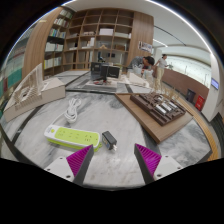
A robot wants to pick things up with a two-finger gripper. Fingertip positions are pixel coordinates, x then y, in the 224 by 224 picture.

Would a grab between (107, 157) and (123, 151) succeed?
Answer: No

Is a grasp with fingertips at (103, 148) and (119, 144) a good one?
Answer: Yes

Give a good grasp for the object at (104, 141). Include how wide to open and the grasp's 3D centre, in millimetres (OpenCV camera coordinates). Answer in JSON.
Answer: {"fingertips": [[102, 148], [117, 139]], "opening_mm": 63, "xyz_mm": [-7, 104, 268]}

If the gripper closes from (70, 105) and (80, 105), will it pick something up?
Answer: No

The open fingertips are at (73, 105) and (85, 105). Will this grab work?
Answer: No

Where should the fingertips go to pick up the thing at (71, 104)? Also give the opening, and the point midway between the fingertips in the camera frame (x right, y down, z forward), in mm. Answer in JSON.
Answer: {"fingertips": [[66, 109], [79, 109]], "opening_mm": 66, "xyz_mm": [-189, -9, 389]}

